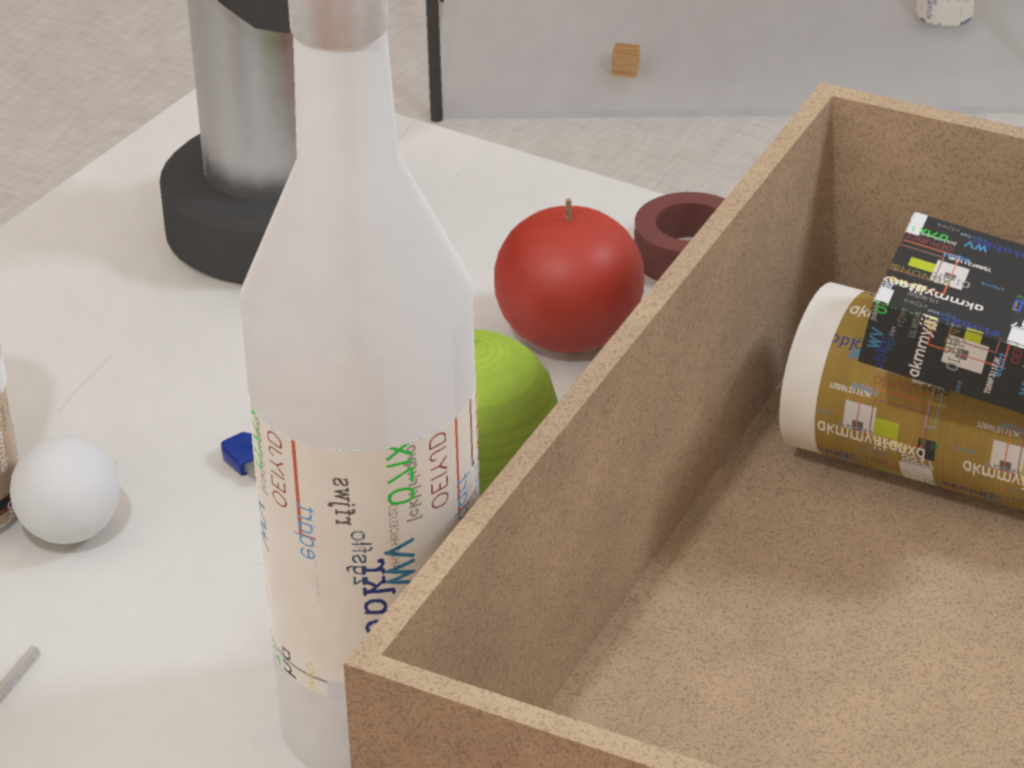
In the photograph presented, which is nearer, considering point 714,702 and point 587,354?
point 714,702

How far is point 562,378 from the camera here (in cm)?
114.6

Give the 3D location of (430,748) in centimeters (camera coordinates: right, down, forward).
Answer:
(-2.5, 11.3, 82.4)

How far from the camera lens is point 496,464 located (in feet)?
3.437

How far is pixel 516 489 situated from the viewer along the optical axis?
2.925 ft

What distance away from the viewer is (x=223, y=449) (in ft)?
3.602

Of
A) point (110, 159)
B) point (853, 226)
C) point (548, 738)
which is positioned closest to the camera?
point (548, 738)

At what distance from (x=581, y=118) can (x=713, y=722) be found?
6.094 feet

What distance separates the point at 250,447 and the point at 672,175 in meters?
1.628

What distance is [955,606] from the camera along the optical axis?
1.016 meters

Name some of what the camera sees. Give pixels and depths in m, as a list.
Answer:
- ball [64,489]: 1.033 m

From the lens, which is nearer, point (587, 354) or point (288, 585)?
point (288, 585)

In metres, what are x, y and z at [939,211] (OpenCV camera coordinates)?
(0.177, -0.072, 1.106)

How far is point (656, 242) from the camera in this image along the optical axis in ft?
3.927

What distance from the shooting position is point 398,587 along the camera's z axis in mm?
895

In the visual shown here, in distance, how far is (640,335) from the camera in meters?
0.963

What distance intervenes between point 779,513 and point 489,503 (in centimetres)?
21.3

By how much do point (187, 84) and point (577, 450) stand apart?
1.985 metres
